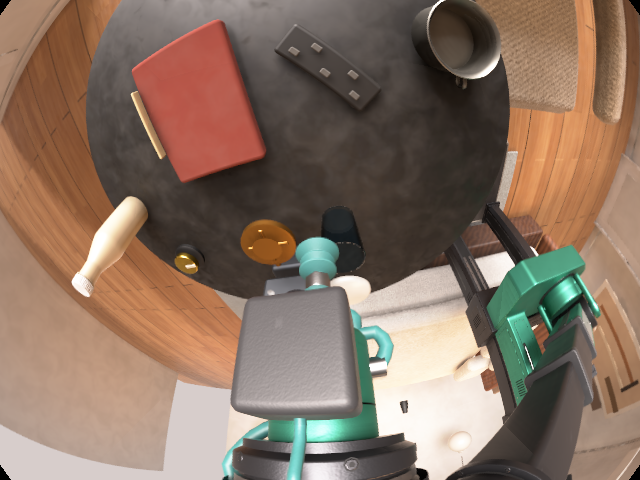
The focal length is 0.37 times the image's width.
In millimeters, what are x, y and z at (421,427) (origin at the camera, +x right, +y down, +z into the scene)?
(1818, 3359, 3004)

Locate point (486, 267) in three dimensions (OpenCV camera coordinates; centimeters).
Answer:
(110.1, 18.2, 128.4)

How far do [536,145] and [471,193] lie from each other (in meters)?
1.412

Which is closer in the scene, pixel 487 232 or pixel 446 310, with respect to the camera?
pixel 446 310

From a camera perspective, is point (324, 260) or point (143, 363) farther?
point (143, 363)

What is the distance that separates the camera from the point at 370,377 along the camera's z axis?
0.245 feet

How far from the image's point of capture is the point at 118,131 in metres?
0.283

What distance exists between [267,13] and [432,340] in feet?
5.755

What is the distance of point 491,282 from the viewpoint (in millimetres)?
1212

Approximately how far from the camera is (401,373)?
1965 millimetres

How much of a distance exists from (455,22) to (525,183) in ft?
5.449

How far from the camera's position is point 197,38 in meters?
0.193

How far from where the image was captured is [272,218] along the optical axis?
43.2 cm

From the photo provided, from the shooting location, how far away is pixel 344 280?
1.788ft

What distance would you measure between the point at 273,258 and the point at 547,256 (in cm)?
75.4

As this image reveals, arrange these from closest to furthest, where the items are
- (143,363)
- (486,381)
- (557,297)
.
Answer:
(557,297) < (486,381) < (143,363)

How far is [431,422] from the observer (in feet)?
9.897

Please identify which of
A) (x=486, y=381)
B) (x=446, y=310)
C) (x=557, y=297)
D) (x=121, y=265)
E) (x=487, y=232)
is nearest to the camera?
(x=557, y=297)

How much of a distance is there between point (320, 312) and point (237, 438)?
5.466 meters

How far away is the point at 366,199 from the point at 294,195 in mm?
126

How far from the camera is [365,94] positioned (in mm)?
273

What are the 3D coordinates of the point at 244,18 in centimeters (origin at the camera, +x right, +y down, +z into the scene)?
(-9.9, -29.0, 20.0)

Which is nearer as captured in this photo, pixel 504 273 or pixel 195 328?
pixel 504 273
